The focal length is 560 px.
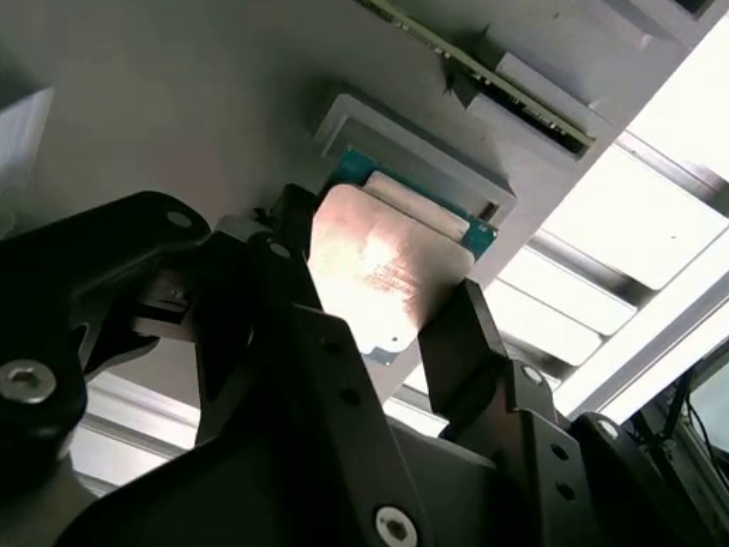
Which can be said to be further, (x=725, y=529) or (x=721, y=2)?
(x=725, y=529)

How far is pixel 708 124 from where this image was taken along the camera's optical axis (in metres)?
0.166

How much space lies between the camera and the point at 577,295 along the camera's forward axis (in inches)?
7.78

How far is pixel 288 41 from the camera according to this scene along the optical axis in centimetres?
14.5

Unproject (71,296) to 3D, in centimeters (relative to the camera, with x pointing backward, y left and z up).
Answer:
(-7.6, 4.1, -0.3)

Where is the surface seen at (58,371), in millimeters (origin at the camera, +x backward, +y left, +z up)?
(-64, 37, -12)

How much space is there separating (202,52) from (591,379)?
0.179m

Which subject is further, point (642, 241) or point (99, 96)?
point (642, 241)

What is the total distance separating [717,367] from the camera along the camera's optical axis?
1.140 metres

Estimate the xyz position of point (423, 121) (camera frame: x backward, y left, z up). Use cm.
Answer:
(-15.6, -1.6, 4.2)

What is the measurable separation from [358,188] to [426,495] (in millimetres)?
75

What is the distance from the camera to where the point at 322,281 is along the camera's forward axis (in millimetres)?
142

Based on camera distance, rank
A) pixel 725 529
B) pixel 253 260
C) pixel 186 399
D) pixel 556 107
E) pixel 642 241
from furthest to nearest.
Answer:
pixel 725 529
pixel 186 399
pixel 642 241
pixel 556 107
pixel 253 260

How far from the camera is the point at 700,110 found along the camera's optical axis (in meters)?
0.164

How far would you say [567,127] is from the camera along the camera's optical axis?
0.424ft

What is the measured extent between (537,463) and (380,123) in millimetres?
93

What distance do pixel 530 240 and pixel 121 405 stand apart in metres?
0.170

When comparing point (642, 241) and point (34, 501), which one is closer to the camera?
point (34, 501)

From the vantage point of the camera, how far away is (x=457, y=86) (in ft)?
0.477

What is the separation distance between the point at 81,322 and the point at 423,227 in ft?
0.267

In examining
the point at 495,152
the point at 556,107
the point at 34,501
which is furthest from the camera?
the point at 495,152

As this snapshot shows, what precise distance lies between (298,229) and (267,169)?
0.043 m

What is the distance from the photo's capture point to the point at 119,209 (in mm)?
98
